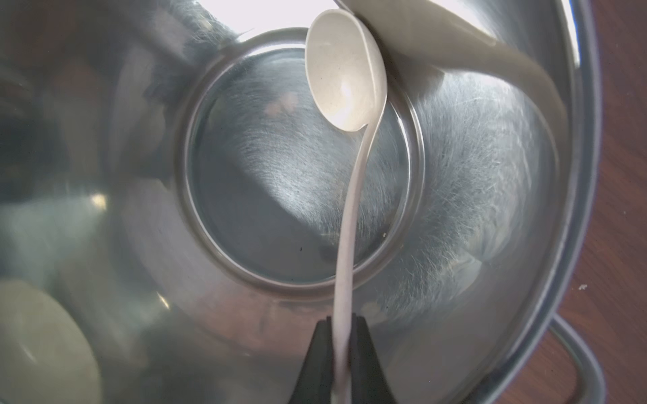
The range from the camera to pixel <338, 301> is 88 mm.
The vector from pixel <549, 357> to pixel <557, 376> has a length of 28 mm.
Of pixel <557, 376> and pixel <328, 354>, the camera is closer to pixel <328, 354>.
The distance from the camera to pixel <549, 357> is 271 mm.
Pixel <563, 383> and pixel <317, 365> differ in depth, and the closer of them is pixel <317, 365>.
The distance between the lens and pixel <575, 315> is 265 mm.
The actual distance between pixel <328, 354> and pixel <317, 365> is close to 6 mm.
